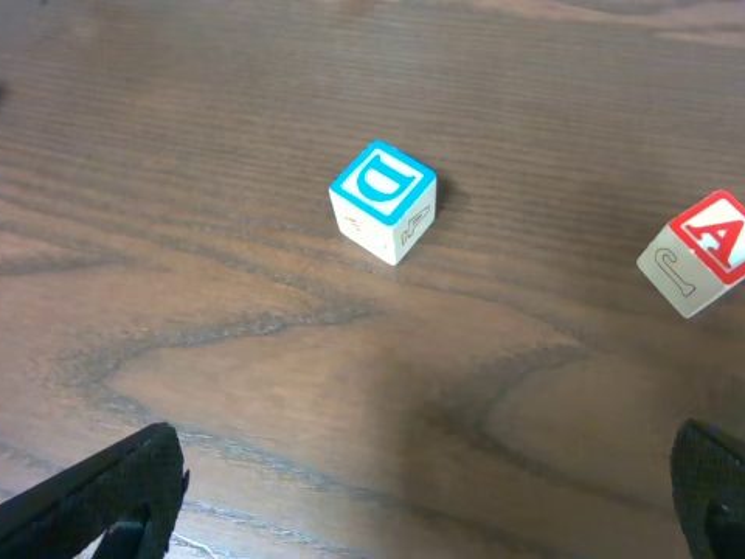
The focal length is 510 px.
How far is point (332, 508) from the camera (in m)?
0.16
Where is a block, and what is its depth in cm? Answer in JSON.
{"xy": [714, 243], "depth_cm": 17.2}
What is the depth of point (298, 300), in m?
0.19
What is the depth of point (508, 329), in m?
0.19
